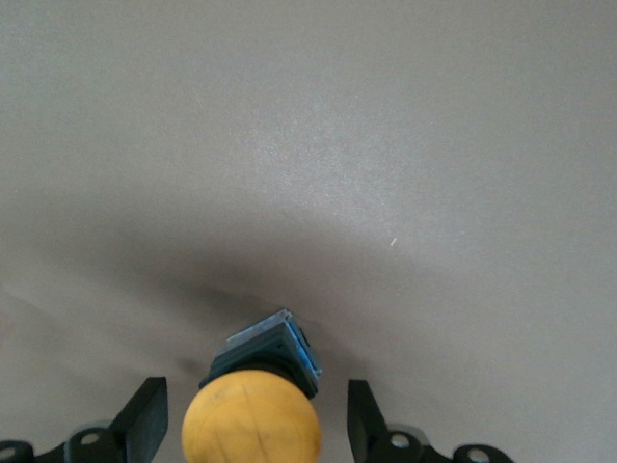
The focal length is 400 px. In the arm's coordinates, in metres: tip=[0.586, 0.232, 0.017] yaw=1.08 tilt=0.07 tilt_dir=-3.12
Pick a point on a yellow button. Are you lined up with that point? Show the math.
Yellow button: pixel (251, 435)
Where the gripper would land: (260, 397)
Error right in the image ≈ 0.003 m
Error up in the image ≈ 0.013 m (as if seen from straight overhead; perspective puts the point's pixel below the landing spot)
Image right, in the arm's axes = (cos(yaw), sin(yaw)) = (cos(1.08), sin(1.08)) = (0.471, 0.882)
Image up, in the arm's axes = (-sin(yaw), cos(yaw)) = (-0.882, 0.471)
Move = error right × image right + error up × image up = 0.003 × (0.471, 0.882) + 0.013 × (-0.882, 0.471) = (-0.010, 0.009) m
New position = tip + move = (0.586, 0.232) + (-0.010, 0.009) = (0.576, 0.241) m
Length of the move = √((-0.010)² + 0.009²) = 0.013 m
Lined up (within 0.02 m)? 0.013 < 0.02, so yes
